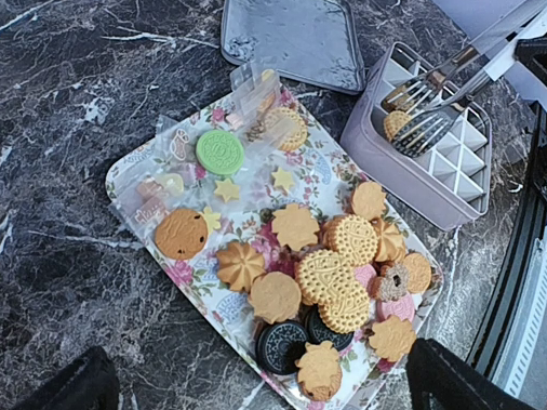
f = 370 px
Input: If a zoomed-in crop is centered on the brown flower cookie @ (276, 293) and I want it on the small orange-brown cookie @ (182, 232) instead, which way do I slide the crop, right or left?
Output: left
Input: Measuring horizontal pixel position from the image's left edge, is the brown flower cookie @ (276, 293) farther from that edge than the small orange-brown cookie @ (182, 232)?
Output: yes
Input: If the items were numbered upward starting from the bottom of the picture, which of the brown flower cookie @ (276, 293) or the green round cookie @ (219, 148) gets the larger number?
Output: the green round cookie
